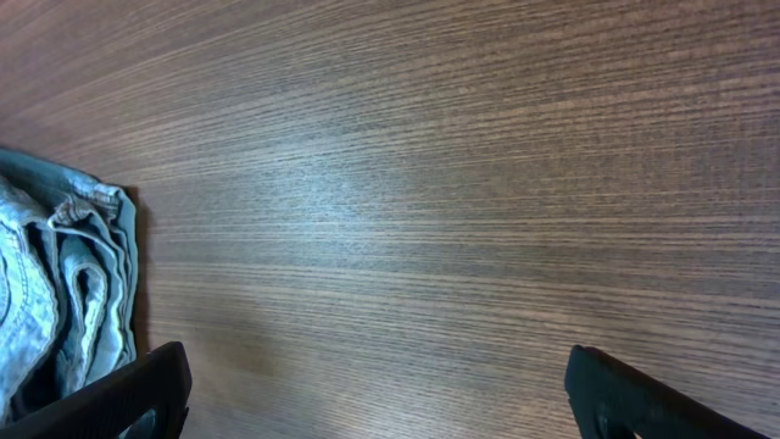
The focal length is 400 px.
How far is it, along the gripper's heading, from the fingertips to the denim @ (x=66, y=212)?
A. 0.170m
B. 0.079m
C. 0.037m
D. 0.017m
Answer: A
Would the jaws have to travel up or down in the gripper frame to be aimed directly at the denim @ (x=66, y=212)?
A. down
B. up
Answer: A
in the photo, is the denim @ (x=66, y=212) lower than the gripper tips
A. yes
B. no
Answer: B
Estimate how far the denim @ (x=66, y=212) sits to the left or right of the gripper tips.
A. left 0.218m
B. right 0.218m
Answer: A
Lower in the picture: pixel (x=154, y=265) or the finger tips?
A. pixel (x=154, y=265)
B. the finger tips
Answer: B
